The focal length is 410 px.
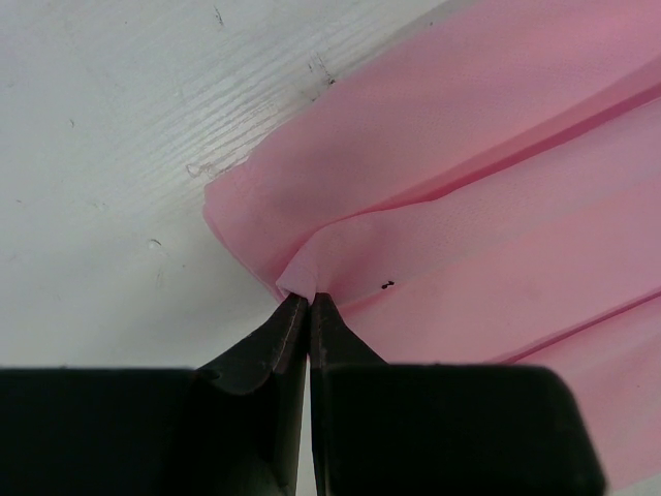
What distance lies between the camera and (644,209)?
178mm

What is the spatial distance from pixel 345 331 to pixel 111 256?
0.390 ft

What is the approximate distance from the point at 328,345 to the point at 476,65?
0.404ft

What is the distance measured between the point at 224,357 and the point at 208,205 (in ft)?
0.298

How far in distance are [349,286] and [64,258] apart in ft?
0.401

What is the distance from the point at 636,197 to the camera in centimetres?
17.6

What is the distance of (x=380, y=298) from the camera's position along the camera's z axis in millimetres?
185

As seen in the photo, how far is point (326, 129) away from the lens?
0.158m

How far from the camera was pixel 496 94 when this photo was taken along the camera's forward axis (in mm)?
154

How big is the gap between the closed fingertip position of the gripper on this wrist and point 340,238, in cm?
3.2

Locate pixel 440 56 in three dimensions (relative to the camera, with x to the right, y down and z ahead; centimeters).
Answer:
(4.3, -7.4, 14.9)

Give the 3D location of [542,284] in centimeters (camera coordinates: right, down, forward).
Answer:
(10.1, 1.4, 18.6)

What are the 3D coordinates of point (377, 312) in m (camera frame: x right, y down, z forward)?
(0.024, 0.027, 0.189)

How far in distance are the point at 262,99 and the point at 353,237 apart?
6.4 cm

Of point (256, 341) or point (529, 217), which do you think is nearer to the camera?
point (256, 341)

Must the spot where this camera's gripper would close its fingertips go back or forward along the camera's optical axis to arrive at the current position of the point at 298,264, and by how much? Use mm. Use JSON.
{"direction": "forward", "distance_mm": 19}

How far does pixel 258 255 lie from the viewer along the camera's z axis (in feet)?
0.565

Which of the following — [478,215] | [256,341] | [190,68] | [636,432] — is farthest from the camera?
[636,432]

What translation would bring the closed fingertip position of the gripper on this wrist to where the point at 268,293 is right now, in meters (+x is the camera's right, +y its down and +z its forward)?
(-0.020, 0.000, 0.027)

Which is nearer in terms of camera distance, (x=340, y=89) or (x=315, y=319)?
(x=315, y=319)

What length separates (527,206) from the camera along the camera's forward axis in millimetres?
171

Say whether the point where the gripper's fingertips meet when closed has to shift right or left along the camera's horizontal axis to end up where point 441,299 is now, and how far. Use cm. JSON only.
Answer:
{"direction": "right", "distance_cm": 5.9}

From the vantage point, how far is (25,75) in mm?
146

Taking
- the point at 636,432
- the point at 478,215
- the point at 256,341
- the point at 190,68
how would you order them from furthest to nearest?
1. the point at 636,432
2. the point at 478,215
3. the point at 190,68
4. the point at 256,341

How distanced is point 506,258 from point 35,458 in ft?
0.604

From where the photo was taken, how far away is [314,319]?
11.5 centimetres

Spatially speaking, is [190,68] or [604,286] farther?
[604,286]
